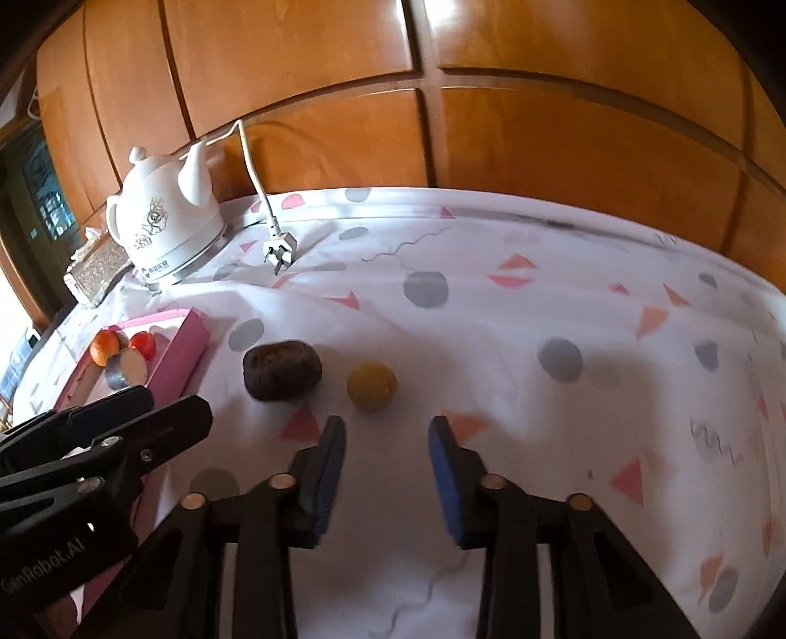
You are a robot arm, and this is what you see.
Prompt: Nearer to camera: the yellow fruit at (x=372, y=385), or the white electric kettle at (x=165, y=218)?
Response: The yellow fruit

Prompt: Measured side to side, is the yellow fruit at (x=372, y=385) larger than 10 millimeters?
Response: Yes

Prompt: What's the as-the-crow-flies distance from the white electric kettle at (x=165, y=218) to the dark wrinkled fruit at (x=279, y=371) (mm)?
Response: 287 millimeters

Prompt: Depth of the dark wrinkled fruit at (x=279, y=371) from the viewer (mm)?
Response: 149 millimeters

